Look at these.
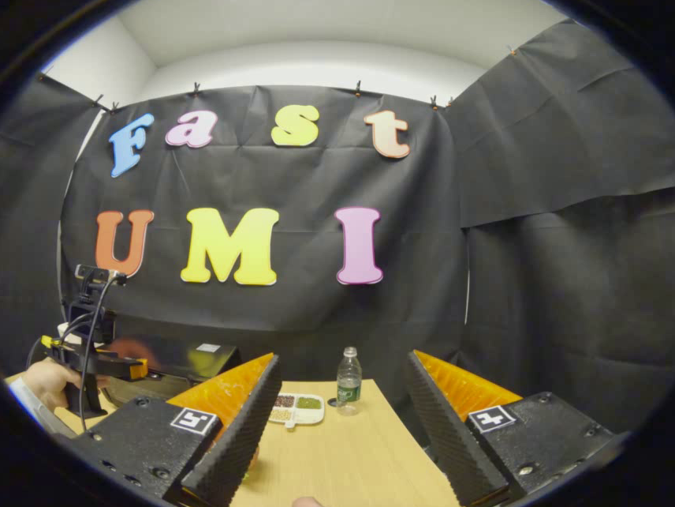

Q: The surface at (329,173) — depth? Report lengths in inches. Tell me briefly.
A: Maybe 36.1 inches.
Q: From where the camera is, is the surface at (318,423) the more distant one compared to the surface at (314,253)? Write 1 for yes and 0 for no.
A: 0
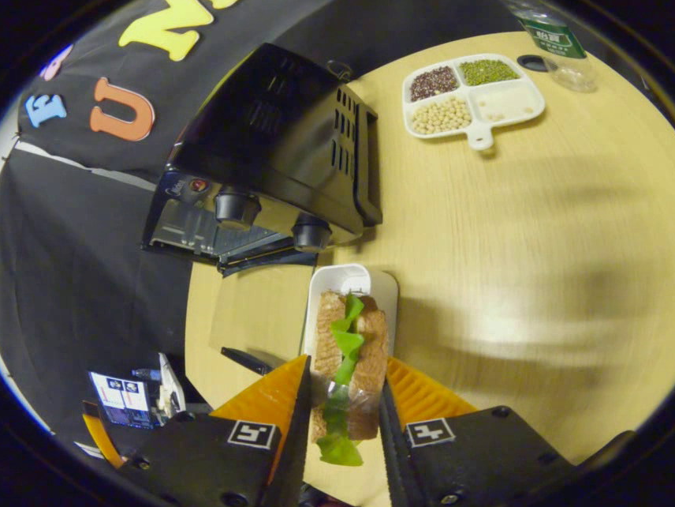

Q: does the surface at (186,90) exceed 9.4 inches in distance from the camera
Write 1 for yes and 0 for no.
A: 1
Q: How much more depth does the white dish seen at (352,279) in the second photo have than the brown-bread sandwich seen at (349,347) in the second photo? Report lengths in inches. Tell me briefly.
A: Around 5.0 inches, I think.
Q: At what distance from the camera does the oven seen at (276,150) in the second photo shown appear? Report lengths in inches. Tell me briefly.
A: Depth: 6.6 inches.
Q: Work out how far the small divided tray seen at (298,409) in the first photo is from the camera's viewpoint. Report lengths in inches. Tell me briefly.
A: Depth: 22.0 inches.
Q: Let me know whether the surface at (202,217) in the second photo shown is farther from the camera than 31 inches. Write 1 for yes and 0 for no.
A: 0
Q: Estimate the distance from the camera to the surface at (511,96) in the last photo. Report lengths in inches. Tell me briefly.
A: Maybe 6.3 inches.
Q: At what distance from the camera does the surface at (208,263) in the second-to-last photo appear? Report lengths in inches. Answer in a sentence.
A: The surface at (208,263) in the second-to-last photo sits about 32.2 inches away.
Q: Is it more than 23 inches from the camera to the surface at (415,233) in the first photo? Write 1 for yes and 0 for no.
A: 1
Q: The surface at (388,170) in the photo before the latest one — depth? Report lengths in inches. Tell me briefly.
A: 37.4 inches from the camera.
